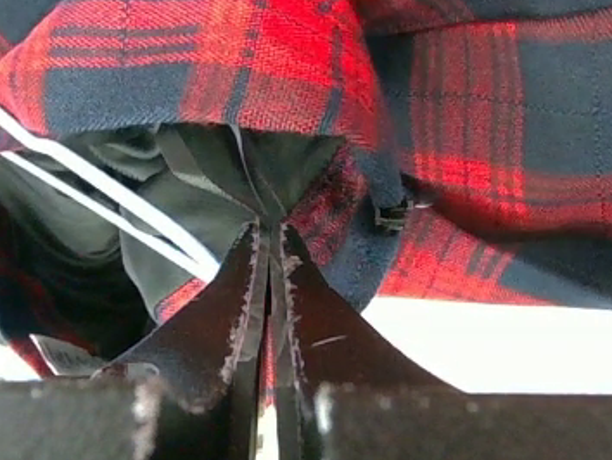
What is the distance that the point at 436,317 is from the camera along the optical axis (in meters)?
0.282

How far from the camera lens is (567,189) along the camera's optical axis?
206mm

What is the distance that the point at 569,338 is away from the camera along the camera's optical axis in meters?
0.249

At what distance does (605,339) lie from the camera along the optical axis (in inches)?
9.51

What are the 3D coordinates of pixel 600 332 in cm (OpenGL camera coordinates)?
(10.6, -3.6, -24.2)

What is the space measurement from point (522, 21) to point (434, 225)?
74 mm

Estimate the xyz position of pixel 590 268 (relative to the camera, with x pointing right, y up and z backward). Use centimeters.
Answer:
(9.1, -1.2, -21.5)

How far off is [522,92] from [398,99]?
0.041 m

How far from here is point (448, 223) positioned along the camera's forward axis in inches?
8.95

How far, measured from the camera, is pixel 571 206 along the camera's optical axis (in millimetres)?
211

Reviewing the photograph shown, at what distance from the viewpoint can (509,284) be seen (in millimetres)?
222

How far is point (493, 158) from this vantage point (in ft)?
0.694

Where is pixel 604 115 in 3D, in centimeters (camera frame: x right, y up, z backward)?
(8.2, 3.2, -18.4)

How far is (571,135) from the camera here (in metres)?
0.193
